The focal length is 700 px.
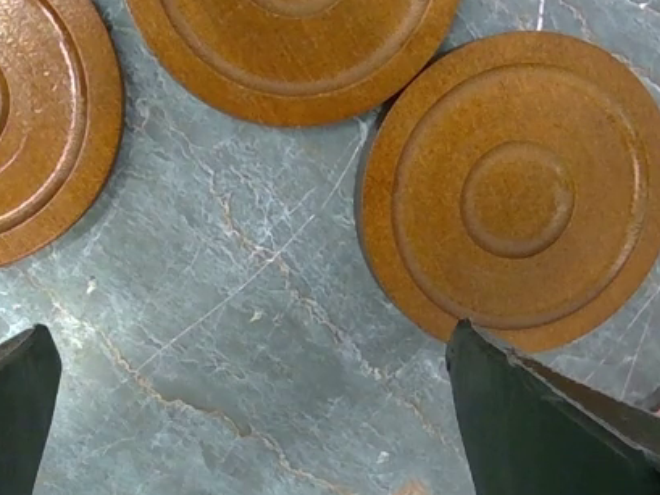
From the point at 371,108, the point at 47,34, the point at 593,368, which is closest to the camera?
the point at 47,34

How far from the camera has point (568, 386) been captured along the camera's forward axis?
4.36 inches

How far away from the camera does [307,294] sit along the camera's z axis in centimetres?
24.5

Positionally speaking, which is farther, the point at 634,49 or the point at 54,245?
the point at 634,49

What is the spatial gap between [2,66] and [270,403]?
0.14 m

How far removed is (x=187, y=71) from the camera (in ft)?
0.71

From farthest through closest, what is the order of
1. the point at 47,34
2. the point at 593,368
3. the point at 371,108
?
the point at 593,368 > the point at 371,108 > the point at 47,34

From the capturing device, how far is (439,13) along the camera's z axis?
228 millimetres

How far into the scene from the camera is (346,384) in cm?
25.3

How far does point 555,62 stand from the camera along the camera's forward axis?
0.24 metres

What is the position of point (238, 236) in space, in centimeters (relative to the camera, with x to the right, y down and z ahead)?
(-3.2, -0.4, 23.8)

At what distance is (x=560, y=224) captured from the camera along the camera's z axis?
251mm

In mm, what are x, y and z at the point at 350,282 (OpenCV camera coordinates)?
(7, 13, 248)

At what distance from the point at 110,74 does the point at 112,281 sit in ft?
0.23

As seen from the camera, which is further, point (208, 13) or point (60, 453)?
point (60, 453)

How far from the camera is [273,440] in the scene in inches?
9.91

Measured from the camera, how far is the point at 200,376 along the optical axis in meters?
0.24

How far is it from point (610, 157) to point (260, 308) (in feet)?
0.43

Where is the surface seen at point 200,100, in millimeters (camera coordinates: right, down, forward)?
(-43, -48, 229)

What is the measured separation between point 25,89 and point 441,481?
0.20 metres

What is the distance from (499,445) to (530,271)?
137 mm

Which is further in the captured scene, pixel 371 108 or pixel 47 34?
pixel 371 108

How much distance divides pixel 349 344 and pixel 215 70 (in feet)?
0.35
